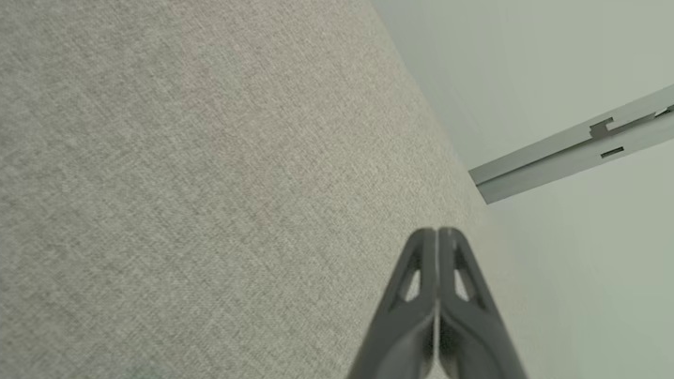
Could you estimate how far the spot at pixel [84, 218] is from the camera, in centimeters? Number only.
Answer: 15.7
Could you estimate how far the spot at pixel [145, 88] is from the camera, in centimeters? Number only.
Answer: 19.2
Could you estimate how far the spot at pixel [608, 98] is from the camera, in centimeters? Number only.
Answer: 61.5
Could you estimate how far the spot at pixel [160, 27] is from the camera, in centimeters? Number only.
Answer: 21.1
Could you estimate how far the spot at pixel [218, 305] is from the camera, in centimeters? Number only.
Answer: 17.8
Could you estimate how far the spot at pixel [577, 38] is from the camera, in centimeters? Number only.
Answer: 59.5
